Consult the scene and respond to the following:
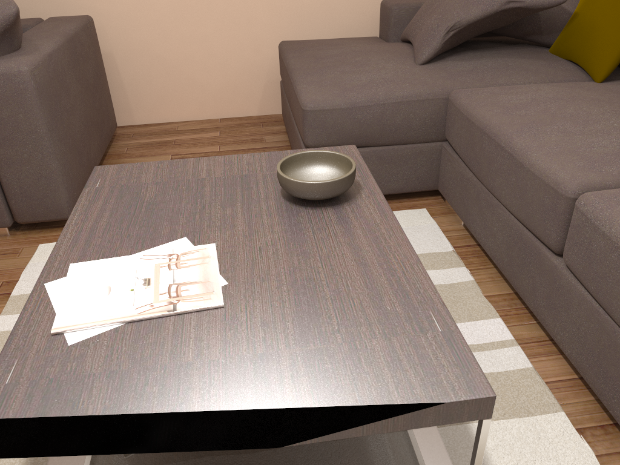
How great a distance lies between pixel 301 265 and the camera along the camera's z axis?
121cm

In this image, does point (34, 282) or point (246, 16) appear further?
point (246, 16)

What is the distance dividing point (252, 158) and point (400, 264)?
2.42 feet

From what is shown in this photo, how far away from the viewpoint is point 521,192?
1.79 meters

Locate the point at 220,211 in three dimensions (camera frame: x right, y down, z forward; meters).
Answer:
(-0.24, -0.06, 1.44)

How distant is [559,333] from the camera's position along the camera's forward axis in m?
1.66

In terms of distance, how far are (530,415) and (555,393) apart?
0.13m

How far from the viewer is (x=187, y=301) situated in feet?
3.62

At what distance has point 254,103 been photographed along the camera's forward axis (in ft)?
12.4

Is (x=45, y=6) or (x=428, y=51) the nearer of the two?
(x=428, y=51)

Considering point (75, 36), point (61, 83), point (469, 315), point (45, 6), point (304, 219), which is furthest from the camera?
point (45, 6)

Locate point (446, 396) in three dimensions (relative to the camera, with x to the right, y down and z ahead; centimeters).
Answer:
(22, 27, 88)

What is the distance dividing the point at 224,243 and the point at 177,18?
2.61 m

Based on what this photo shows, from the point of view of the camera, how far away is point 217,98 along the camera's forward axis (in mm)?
3718

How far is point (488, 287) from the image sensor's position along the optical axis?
2.03 meters

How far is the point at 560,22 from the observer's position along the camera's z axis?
8.90 ft

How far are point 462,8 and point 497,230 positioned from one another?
114cm

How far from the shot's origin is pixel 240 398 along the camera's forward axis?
0.89 m

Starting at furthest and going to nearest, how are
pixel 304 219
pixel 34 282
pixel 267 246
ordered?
pixel 34 282
pixel 304 219
pixel 267 246

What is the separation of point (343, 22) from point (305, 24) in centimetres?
26

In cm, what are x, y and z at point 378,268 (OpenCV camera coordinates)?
(15, 8, 119)

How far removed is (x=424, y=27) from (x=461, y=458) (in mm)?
2068

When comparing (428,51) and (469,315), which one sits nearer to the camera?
(469,315)
